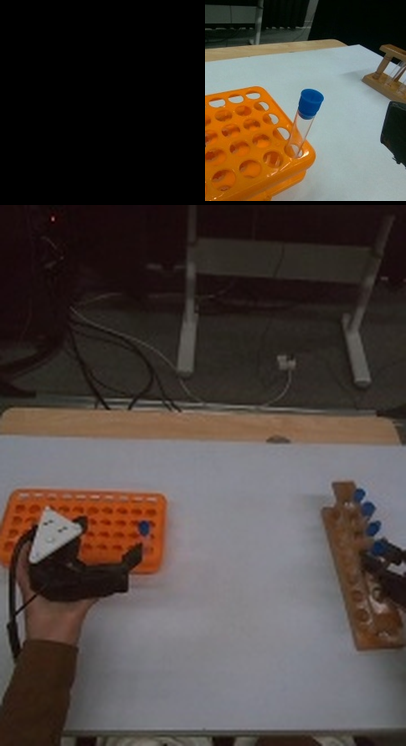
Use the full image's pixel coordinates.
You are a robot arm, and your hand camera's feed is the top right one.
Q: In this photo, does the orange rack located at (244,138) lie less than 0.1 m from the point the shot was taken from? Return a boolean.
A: false
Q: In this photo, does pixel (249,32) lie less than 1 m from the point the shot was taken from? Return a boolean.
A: false
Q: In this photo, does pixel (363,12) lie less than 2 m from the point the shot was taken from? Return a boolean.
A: true
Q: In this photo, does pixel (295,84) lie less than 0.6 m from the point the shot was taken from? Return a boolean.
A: true
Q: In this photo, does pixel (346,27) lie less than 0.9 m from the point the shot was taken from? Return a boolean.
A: false
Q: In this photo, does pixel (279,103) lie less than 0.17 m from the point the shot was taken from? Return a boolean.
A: false
